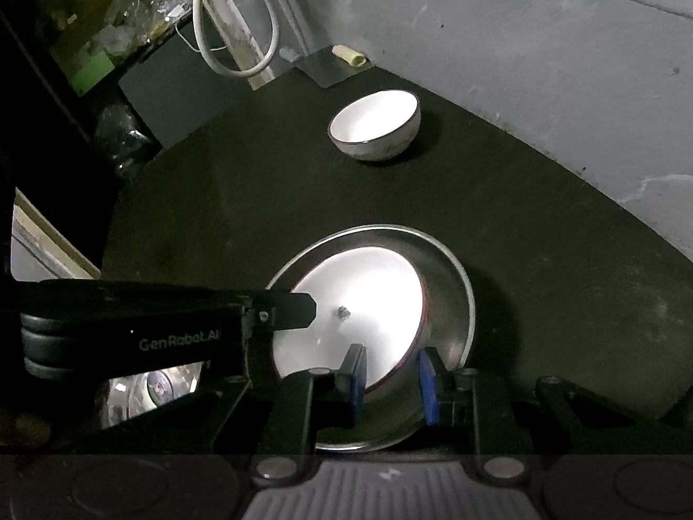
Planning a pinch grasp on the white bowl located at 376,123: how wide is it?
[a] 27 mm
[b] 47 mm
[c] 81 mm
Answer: c
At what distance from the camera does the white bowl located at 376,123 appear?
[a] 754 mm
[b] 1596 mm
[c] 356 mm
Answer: c
